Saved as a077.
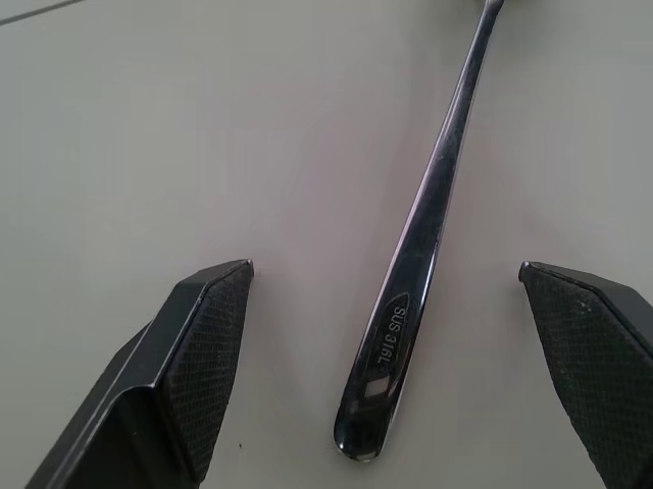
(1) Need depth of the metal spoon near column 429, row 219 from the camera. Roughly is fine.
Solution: 97 millimetres
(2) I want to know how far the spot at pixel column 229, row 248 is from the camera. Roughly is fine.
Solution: 106 millimetres
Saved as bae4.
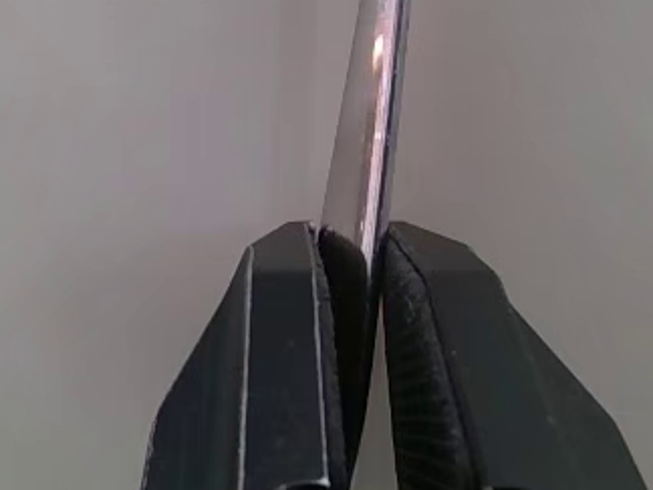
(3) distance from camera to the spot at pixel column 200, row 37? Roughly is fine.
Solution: 110 millimetres
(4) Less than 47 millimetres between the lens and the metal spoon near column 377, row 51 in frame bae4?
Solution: no
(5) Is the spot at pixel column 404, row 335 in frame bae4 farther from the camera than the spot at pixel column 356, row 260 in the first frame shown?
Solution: no
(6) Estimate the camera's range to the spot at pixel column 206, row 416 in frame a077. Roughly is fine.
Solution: 68 millimetres
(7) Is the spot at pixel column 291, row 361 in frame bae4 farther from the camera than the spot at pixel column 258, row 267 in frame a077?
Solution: no
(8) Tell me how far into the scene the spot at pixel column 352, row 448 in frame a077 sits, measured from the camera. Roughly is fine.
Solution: 84 millimetres
